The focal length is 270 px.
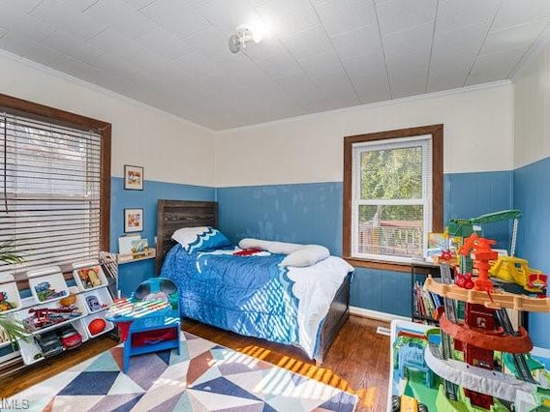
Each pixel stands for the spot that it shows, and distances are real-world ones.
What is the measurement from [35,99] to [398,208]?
12.1ft

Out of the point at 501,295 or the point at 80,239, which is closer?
the point at 501,295

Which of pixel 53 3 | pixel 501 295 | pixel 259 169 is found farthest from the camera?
pixel 259 169

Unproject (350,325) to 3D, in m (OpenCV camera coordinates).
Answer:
(0.82, 1.30, 2.92)

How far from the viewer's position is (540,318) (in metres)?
1.90

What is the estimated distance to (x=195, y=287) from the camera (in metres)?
2.84

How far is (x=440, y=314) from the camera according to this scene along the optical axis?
102 centimetres

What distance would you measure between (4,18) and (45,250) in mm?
1772

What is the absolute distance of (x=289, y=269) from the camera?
8.22 ft

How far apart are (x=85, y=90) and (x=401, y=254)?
147 inches

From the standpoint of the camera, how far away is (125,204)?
2943 mm

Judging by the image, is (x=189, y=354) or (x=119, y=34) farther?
(x=189, y=354)

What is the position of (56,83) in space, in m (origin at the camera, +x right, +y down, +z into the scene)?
(-1.99, -1.12, 2.39)

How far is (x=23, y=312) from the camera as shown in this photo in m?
2.13

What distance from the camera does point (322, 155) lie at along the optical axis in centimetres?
343

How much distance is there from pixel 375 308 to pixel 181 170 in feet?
9.85

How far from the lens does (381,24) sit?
178 centimetres

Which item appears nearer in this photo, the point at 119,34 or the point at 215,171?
the point at 119,34

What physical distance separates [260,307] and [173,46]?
227cm

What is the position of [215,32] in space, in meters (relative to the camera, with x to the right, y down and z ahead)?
(-0.42, -1.22, 1.85)

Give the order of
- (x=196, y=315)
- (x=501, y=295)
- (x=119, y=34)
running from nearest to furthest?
1. (x=501, y=295)
2. (x=119, y=34)
3. (x=196, y=315)

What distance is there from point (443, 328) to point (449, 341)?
0.12 m

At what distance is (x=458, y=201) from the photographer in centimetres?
274
